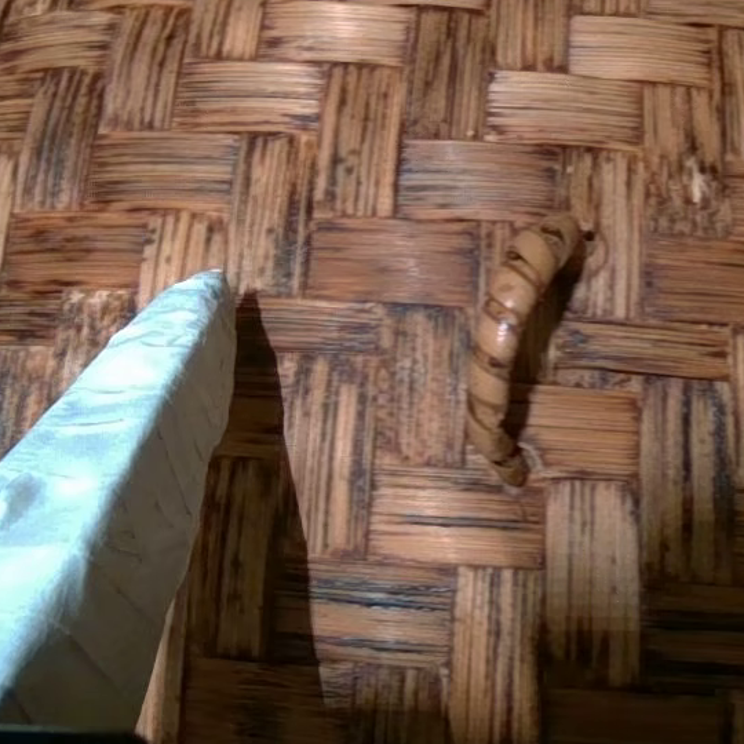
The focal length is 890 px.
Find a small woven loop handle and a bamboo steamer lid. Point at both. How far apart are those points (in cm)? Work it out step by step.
Small woven loop handle: at (546, 244), depth ~ 13.2 cm
Bamboo steamer lid: at (363, 44), depth ~ 15.1 cm
Difference across the image ~ 4.7 cm
Depth difference = 15.1 - 13.2 = 1.9 cm
Total distance = sqrt(difference across the image**2 + depth difference**2) = sqrt(4.7**2 + 1.9**2) = 5.1 cm
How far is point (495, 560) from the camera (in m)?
0.128
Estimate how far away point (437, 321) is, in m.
0.137
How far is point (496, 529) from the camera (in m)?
0.129
